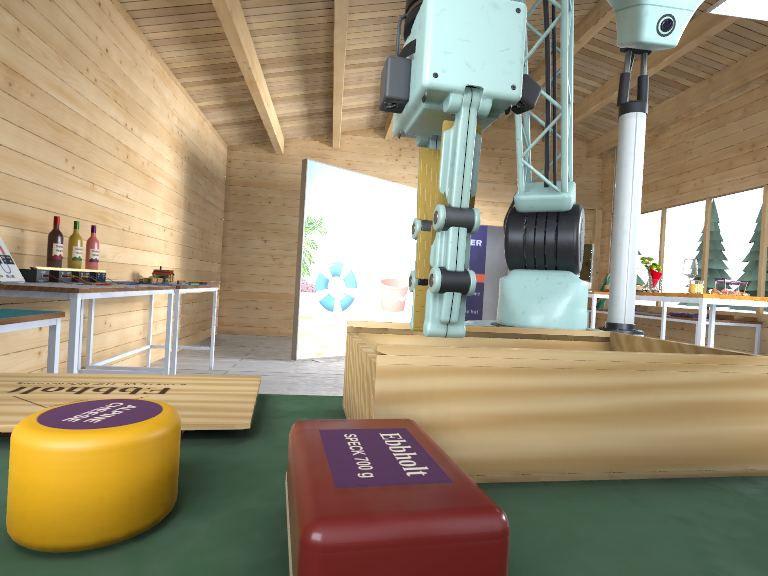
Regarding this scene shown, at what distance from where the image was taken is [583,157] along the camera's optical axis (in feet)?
27.10

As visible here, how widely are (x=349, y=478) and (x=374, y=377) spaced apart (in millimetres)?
132

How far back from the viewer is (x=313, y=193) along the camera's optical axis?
5.41 m

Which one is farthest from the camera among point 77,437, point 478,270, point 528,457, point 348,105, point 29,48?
point 478,270

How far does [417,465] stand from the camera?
0.753 ft

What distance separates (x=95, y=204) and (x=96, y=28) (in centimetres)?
128.5

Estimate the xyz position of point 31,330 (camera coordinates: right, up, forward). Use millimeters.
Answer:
(-2179, -263, 2820)

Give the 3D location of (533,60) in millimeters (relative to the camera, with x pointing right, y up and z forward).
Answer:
(2004, 3050, 6116)

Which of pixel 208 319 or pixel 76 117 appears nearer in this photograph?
pixel 76 117

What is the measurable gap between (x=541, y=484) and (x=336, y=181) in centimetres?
552.7

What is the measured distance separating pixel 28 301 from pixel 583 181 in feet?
26.96

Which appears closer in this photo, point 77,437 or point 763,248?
point 77,437

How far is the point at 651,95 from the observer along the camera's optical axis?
630.8cm

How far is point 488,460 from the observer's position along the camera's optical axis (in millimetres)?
352

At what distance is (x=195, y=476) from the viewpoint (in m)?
0.34

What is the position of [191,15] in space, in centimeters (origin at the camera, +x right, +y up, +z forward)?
(-168.6, 238.7, 399.6)

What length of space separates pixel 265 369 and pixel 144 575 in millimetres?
4765

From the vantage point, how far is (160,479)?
262 millimetres

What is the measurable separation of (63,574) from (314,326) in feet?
17.51

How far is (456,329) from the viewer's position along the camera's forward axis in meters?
0.37

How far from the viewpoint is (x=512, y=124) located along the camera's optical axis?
8099 mm

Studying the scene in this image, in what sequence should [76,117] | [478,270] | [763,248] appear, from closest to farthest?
[76,117] → [763,248] → [478,270]
